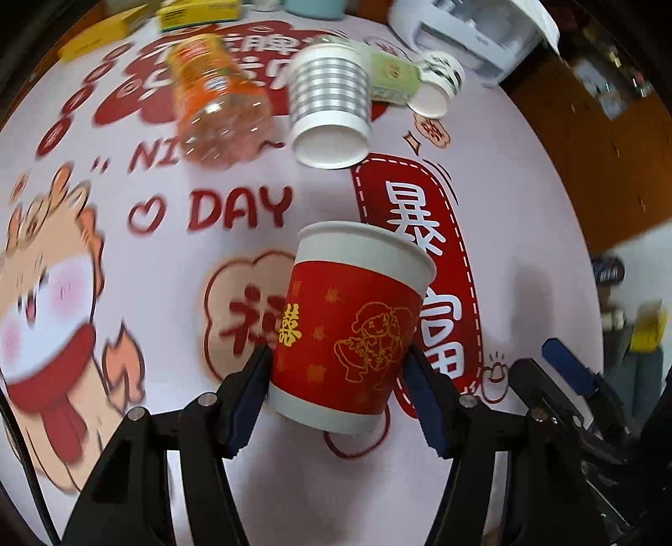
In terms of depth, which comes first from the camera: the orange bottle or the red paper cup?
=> the red paper cup
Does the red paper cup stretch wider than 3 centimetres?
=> yes
